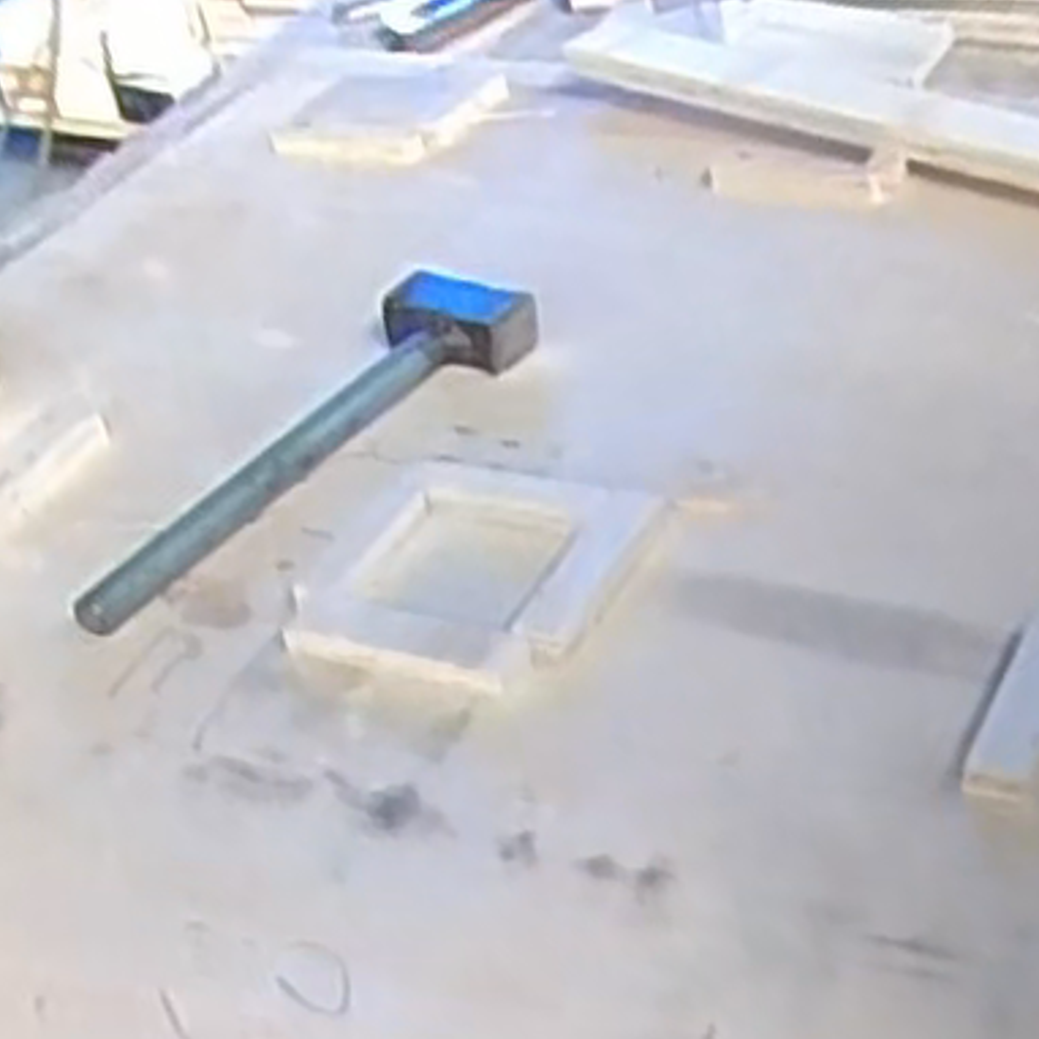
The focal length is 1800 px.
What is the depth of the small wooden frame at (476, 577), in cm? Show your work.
Edges: (284, 642), (665, 504)
Physical size ~ 18.6 cm
Apparent size = sqrt((665 - 284)**2 + (642 - 504)**2) = 405 px
Depth = focal length * physical size / apparent size = 1800 * 18.6 / 405 = 82.7 cm
